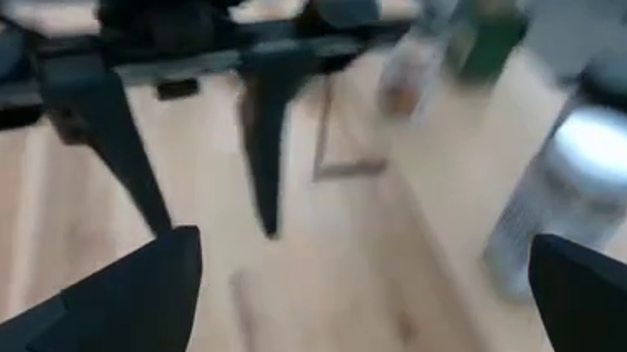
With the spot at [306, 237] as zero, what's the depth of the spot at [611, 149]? -26.8 cm.
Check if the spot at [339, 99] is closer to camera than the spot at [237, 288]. No.
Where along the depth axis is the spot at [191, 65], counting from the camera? 23.1 cm.
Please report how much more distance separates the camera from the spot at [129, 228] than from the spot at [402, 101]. 9.7 cm.
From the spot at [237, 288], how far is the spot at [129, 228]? 12.1 cm.
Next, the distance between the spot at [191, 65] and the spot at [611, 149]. 20.1 cm.
